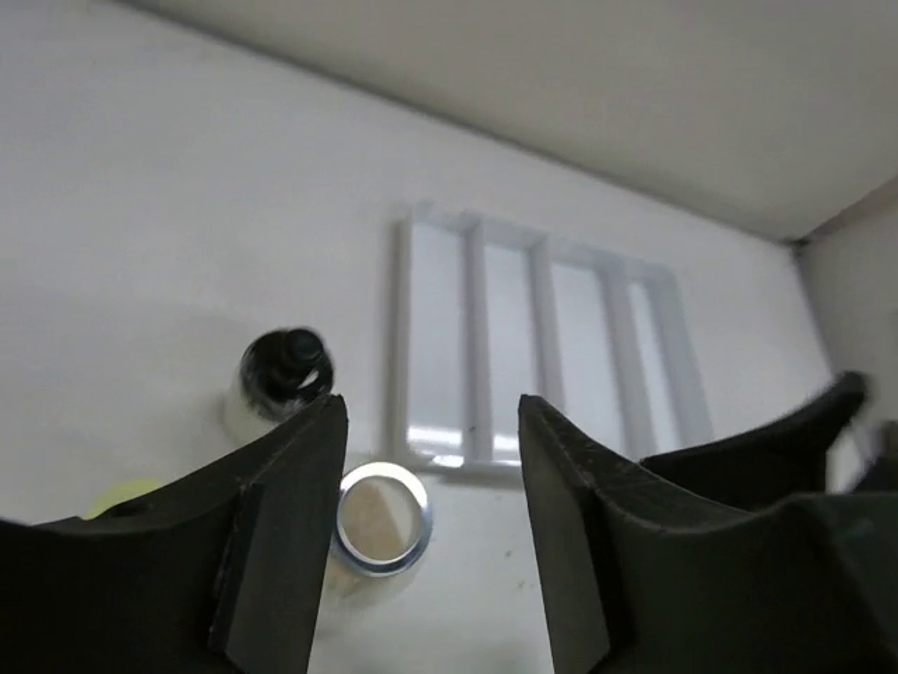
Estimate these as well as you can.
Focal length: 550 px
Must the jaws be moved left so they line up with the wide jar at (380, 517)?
yes
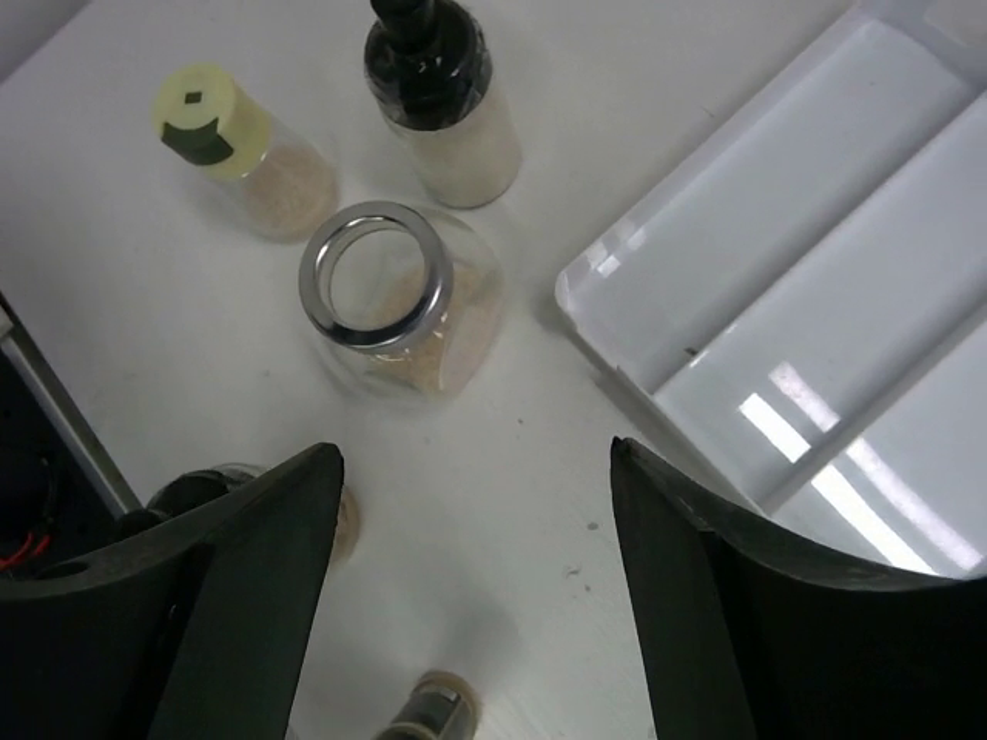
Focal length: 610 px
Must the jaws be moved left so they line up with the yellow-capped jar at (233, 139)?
yes
